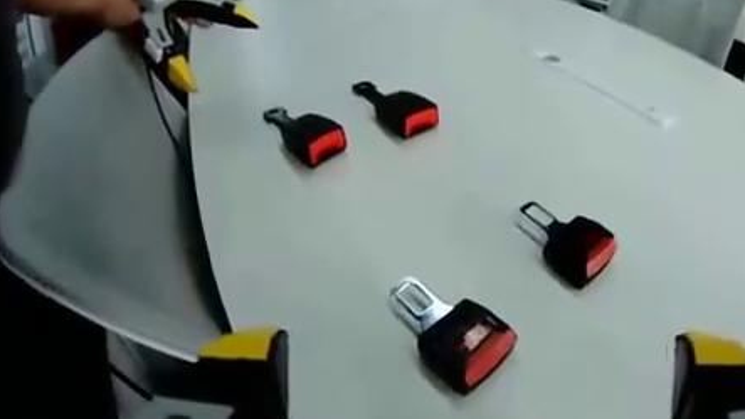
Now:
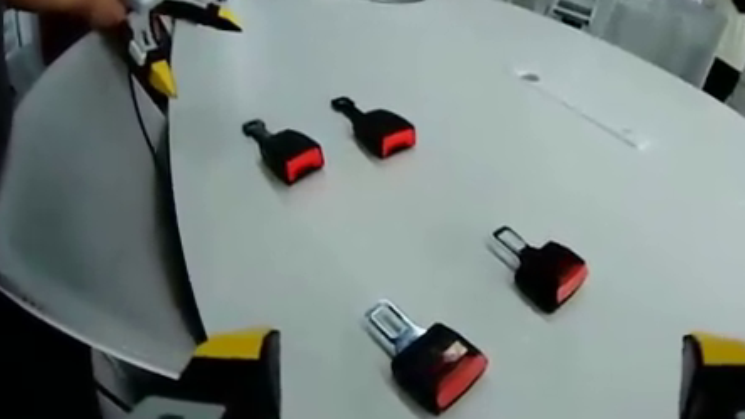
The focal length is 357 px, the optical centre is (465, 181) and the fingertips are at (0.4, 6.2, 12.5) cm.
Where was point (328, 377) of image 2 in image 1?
[352, 359]
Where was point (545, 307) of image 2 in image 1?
[574, 282]
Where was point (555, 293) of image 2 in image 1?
[585, 268]
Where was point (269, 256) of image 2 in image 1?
[293, 239]
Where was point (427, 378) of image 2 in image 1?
[454, 357]
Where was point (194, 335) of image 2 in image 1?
[215, 320]
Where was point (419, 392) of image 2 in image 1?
[446, 371]
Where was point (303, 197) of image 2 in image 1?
[326, 180]
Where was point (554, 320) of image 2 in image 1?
[583, 295]
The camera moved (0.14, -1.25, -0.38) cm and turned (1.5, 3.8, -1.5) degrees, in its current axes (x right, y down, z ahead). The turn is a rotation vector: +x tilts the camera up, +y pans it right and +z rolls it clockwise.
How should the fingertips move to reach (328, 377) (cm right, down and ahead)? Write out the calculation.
In image 1: (352, 359)
Lens distortion: too large to triangulate
Depth ~ 19.9 cm
Right of the camera ~ -9.1 cm
Down from the camera ~ 13.1 cm
Offset = (right, down, depth) - fingertips = (-9.1, 13.1, 19.9) - (0.4, 6.2, 12.5) = (-9.5, 6.9, 7.4) cm
Would closing now pinch that exact spot? no
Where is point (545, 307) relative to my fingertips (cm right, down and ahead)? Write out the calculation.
In image 1: (574, 282)
Lens distortion: too large to triangulate
Depth ~ 26.4 cm
Right of the camera ~ 6.4 cm
Down from the camera ~ 9.9 cm
Offset = (right, down, depth) - fingertips = (6.4, 9.9, 26.4) - (0.4, 6.2, 12.5) = (6.0, 3.7, 13.9) cm
Would closing now pinch that exact spot? no
